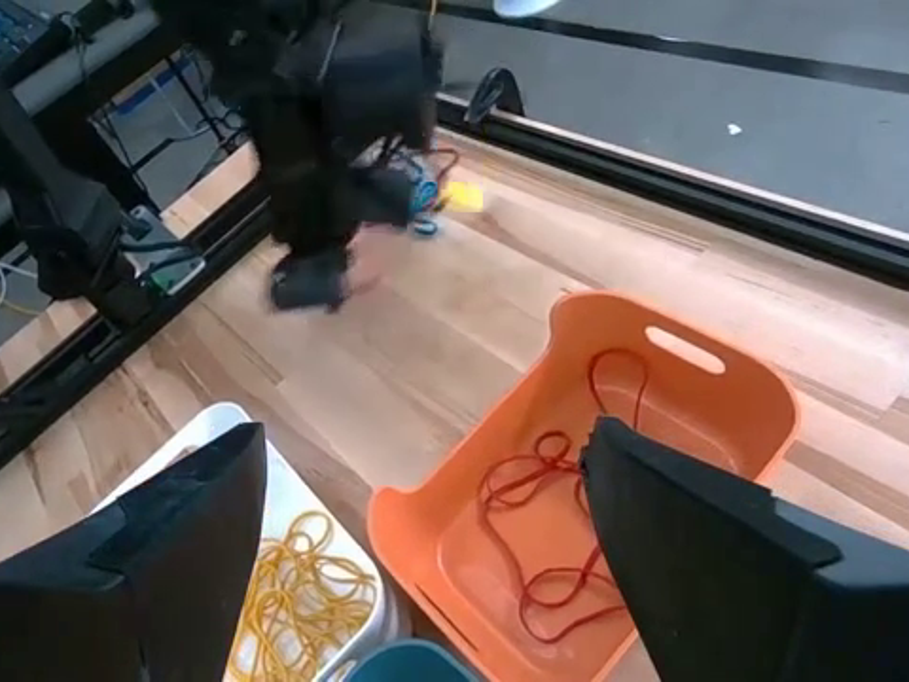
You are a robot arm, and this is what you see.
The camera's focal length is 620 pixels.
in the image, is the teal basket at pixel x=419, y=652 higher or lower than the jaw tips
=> lower
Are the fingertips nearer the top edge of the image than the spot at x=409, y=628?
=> yes
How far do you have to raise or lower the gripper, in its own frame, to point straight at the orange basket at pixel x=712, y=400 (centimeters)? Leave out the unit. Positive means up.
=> -10.2
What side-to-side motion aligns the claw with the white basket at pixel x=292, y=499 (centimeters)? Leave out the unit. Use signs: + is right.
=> -7.1
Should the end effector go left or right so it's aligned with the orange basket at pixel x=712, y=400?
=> right
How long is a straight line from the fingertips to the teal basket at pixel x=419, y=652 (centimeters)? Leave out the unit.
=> 22.3
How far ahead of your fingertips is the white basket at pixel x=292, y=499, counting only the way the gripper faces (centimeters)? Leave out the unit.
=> 28.4
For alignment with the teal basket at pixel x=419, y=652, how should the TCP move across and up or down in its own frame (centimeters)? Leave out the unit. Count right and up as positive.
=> [1.0, -18.4]
